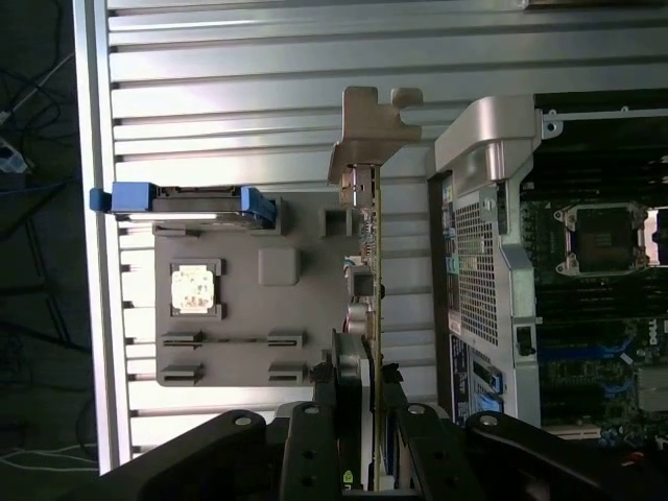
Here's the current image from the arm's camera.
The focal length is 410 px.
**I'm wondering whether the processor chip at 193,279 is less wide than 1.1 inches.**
no

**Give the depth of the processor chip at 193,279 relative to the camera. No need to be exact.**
~17 inches

